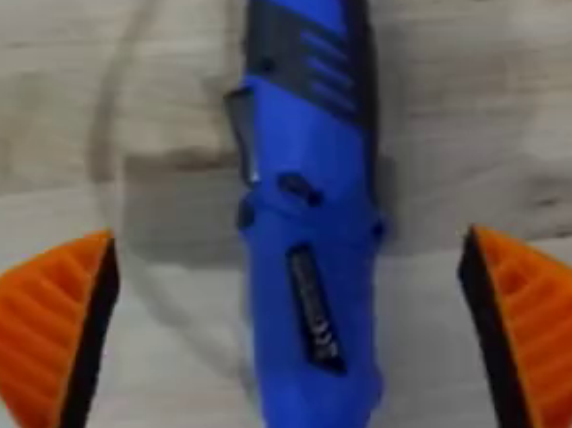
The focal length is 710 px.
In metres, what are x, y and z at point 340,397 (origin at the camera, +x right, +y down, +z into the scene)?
(0.020, 0.067, 0.258)

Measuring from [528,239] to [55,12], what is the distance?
8.20 inches

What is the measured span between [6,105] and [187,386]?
5.42 inches

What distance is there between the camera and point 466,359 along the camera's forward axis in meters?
0.301

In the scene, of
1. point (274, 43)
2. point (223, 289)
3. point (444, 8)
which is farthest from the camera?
point (223, 289)

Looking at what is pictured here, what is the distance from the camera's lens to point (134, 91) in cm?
27.9

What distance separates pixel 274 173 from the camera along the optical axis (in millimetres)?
247

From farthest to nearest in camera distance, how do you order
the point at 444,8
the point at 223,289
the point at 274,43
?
the point at 223,289 → the point at 444,8 → the point at 274,43

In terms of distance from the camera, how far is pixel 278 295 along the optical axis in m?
0.253

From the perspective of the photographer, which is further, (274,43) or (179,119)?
(179,119)

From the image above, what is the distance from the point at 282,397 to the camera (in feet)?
0.846

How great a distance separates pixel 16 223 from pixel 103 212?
3.6cm

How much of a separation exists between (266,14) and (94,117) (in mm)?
85

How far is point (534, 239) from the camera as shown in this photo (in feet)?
0.954

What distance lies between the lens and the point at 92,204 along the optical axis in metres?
0.288

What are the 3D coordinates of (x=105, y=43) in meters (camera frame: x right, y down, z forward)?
(-0.070, -0.066, 0.275)

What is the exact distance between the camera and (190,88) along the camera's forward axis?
0.279 meters

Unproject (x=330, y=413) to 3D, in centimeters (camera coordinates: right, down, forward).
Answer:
(1.6, 7.3, 25.8)

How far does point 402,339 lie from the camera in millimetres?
299

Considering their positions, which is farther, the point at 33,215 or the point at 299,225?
the point at 33,215

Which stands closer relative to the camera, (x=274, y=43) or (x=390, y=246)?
(x=274, y=43)

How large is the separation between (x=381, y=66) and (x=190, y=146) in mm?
81
